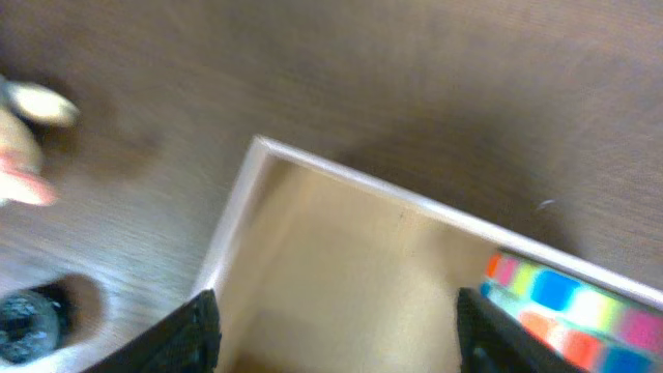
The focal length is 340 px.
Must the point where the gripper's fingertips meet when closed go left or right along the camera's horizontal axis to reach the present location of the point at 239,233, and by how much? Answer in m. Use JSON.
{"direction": "left", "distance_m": 0.061}

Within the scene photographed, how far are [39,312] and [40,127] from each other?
0.450 ft

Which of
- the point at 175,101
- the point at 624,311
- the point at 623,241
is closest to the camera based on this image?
the point at 624,311

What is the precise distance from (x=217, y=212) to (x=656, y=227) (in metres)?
0.273

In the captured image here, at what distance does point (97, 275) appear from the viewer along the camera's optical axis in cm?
24.5

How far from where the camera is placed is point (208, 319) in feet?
0.285

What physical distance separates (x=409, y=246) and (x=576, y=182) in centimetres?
10.8

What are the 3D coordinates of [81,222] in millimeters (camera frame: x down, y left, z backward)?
(28, 185, -249)

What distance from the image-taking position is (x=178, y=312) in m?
0.077

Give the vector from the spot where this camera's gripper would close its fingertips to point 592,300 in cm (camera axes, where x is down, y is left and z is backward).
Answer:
(1.6, -11.5, -5.0)

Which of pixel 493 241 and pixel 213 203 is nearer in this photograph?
pixel 493 241

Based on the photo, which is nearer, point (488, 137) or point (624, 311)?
point (624, 311)

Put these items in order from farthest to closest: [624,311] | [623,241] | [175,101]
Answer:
[175,101], [623,241], [624,311]

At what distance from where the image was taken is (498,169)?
0.688ft

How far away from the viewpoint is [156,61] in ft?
0.811

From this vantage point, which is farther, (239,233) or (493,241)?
(239,233)

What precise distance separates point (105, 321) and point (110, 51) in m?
0.201

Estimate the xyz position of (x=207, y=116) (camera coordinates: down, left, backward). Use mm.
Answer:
(-49, 86, -240)

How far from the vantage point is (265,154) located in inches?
9.14

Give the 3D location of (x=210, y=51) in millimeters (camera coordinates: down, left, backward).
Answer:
(-97, 85, -242)

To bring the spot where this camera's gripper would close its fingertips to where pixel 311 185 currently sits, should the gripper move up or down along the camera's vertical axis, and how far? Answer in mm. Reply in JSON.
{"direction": "up", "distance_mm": 34}

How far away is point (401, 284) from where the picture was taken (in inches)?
8.40

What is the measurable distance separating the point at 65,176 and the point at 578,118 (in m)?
0.358

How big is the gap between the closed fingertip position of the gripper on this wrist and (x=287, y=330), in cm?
14.4

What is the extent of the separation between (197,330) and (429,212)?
0.543ft

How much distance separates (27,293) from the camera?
22.7 cm

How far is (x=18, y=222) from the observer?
25.6 cm
